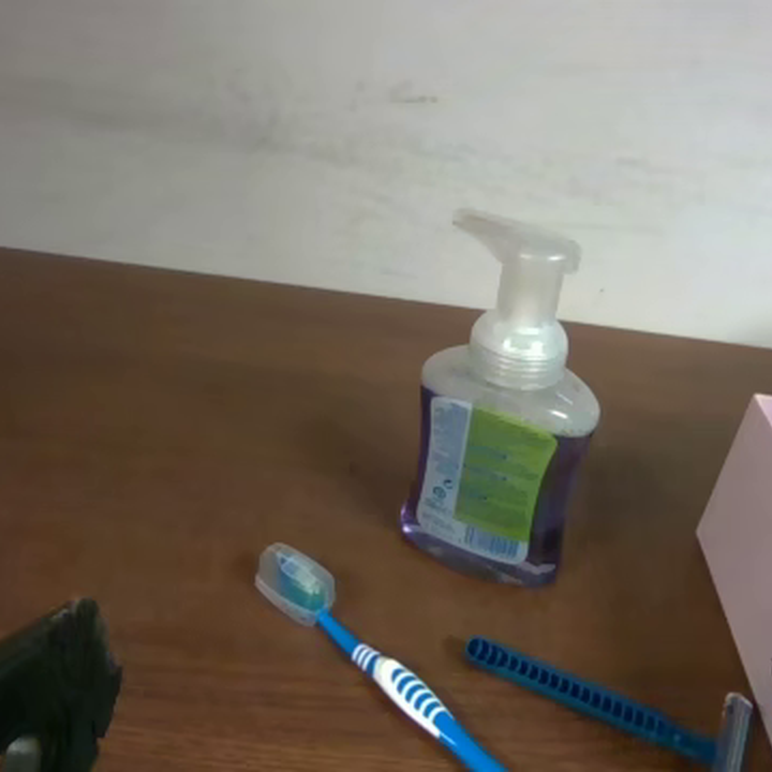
- If the gripper were to line up with the bottle at (507, 406), would it shift left or right?
= right
- I'm aiming for the blue-and-white toothbrush at (292, 577): left or right from here?
= left
- Forward gap along the tool axis between gripper tips and the bottle at (507, 406) in cm? Roughly is fine. Just the number.
= 19
